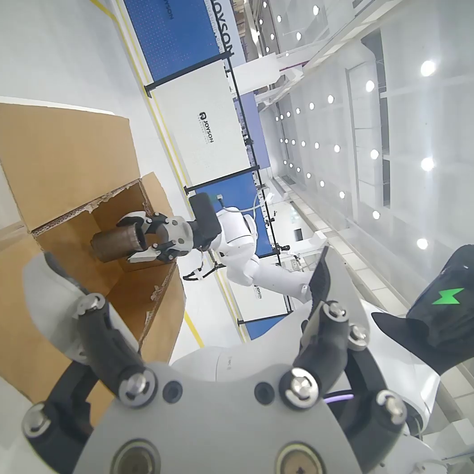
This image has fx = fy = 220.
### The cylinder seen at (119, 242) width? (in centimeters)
4.9 centimeters

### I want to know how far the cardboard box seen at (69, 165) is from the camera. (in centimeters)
25.8 centimeters

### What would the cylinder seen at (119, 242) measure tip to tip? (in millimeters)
84 millimeters

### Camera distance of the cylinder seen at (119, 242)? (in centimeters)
34.4 centimeters

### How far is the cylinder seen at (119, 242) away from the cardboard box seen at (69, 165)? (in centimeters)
13.1 centimeters

